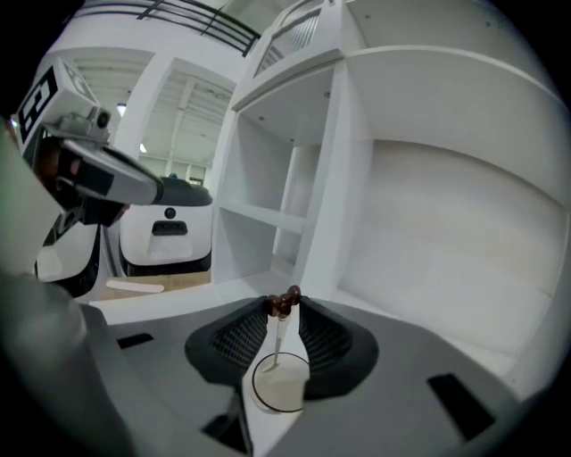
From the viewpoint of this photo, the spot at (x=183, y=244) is 57 centimetres away.
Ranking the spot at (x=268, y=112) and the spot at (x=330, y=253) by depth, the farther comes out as the spot at (x=268, y=112).
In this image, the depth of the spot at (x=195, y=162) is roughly 396 centimetres.
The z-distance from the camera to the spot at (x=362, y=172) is 24 centimetres.
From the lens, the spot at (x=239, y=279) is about 41 centimetres away.
